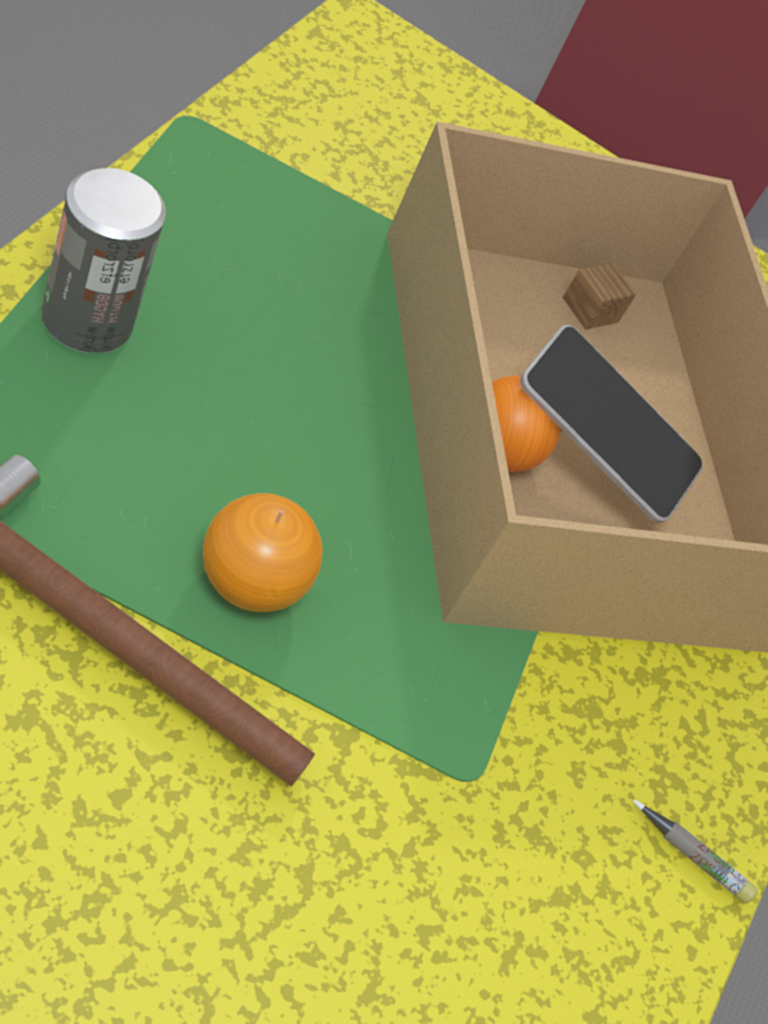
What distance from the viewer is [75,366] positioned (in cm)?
108.4

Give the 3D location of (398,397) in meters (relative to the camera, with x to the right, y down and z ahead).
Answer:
(0.011, -0.087, 1.168)

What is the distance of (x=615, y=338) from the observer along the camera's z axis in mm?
1285

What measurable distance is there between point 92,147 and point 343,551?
1496mm

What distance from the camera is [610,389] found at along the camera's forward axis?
1131 millimetres

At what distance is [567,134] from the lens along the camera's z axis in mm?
1444

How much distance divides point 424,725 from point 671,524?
29.2 centimetres

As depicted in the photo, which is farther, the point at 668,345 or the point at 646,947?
the point at 668,345

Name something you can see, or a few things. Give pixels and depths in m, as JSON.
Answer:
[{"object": "can", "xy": [102, 259], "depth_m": 1.018}, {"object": "cube", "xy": [599, 296], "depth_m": 1.253}]

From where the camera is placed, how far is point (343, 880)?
920mm

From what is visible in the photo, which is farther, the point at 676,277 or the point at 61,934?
the point at 676,277

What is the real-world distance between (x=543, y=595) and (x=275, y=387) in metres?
0.26

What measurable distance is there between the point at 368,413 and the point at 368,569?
143mm

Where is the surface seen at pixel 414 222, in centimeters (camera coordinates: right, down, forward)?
(2.4, -22.8, 121.0)

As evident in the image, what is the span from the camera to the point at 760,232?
2.81 meters

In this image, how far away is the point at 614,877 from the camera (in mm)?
982

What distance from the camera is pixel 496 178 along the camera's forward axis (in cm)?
123.1

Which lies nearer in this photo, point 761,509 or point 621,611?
point 621,611
